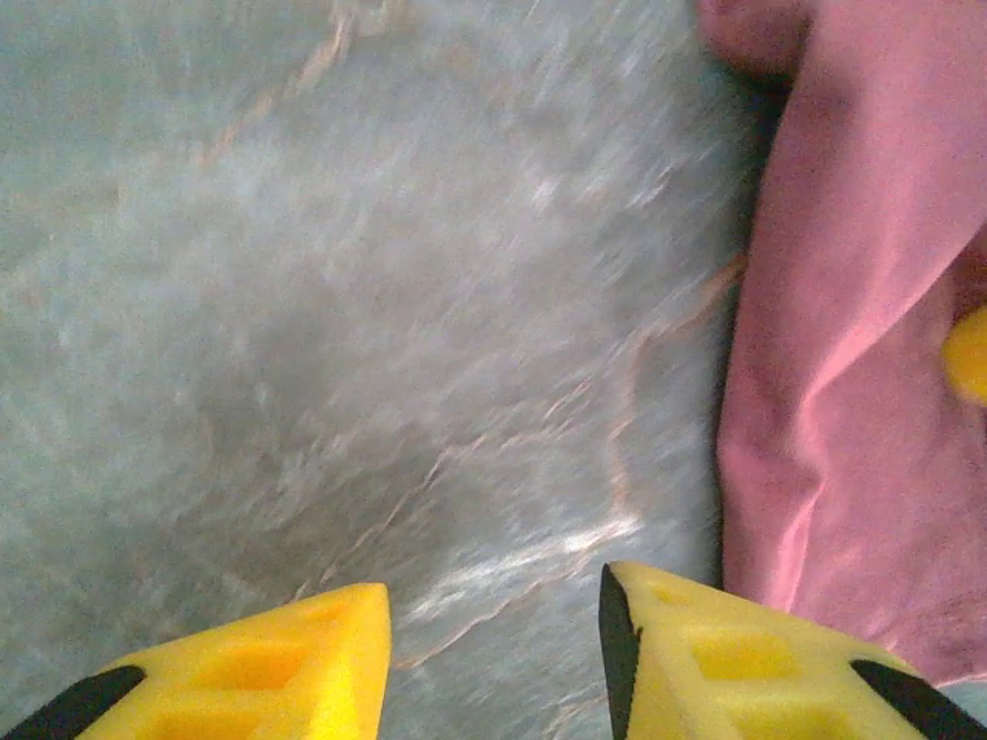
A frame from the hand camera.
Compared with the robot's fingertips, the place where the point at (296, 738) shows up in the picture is lower.
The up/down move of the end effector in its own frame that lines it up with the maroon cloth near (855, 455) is 21 mm down.
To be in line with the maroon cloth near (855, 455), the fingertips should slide 99 mm right.
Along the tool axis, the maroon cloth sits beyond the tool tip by 71 mm.
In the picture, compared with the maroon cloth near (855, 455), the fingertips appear lower.
